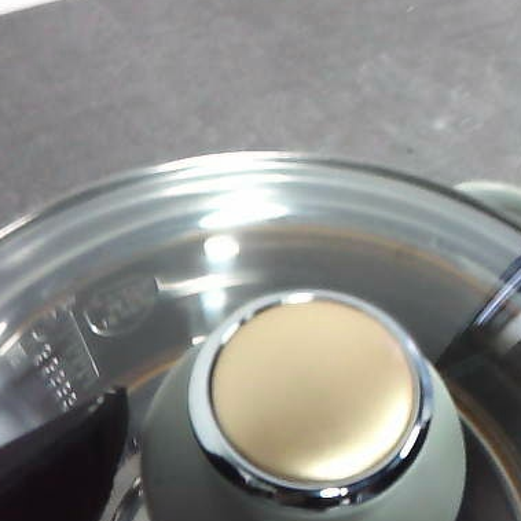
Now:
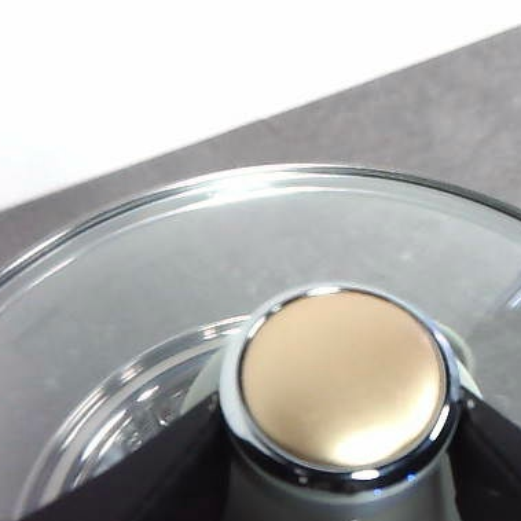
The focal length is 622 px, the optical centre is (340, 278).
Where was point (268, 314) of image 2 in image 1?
moved
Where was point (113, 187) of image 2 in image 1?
[47, 22]
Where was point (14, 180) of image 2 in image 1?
out of view
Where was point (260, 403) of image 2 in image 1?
moved
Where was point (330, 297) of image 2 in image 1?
moved
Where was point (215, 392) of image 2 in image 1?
moved
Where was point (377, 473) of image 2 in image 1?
moved
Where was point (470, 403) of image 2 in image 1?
on the gripper
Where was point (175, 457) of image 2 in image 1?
on the gripper
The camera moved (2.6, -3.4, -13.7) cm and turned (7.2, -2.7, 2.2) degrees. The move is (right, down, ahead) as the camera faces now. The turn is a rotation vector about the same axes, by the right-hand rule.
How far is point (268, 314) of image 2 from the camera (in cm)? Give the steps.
Same point in image 1: it moved, so can't triangulate
Estimated depth ≈ 11.4 cm
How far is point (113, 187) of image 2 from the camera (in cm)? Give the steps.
Same point in image 1: (47, 22)
Lens distortion: small
With the camera's turn undone = (47, 22) rotated by (-7.2, 2.7, -2.2) degrees = (85, 124)
Parallax in y = 124 − 187 = -63 px
Pixels from centre = 124 − 278 = -154 px
Depth = (focal length × move down − pixels from centre × move ahead) ÷ parallax = (622 × (-3.4) − (-154) × (-13.7)) ÷ (-63) = (-2114.8 − 2109.8) ÷ (-63) = -4224.6 ÷ (-63) = 67.1 cm
